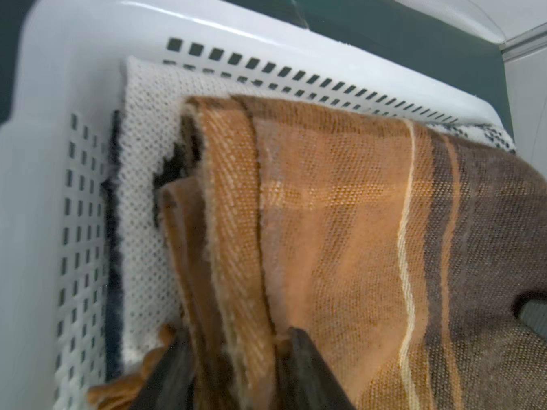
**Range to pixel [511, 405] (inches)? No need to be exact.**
7in

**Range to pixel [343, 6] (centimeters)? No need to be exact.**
32cm

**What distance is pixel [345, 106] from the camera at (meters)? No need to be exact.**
0.20m

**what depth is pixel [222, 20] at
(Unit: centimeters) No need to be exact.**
12cm

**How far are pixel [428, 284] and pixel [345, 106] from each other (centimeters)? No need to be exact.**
12cm

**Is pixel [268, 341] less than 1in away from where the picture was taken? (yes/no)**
no

